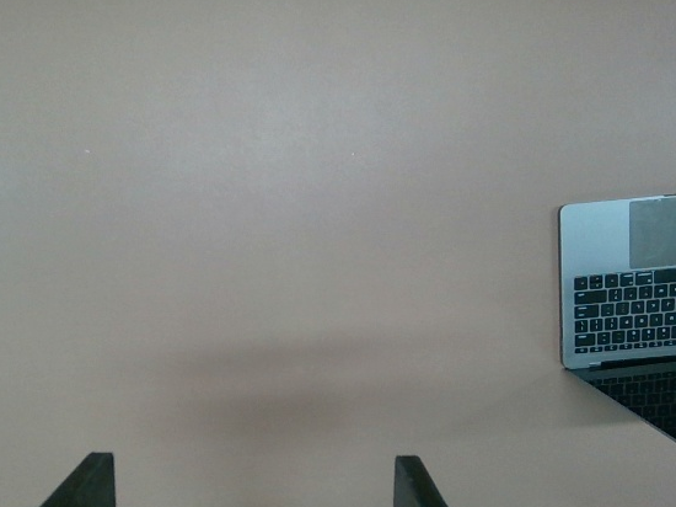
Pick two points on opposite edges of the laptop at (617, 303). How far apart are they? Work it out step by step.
Physical span ≈ 24.6 cm
Opposite edges: (617, 199), (617, 401)
Apparent span = 401 - 199 = 202 px
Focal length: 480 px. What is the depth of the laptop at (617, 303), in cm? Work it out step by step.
Depth = focal length · physical span / apparent span = 480 · 24.6 / 202 = 58.5 cm
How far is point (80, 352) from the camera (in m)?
0.62
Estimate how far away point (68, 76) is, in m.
0.58
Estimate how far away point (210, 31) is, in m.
0.57
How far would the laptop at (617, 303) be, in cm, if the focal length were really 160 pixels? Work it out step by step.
Depth = focal length · physical span / apparent span = 160 · 24.6 / 202 = 19.5 cm
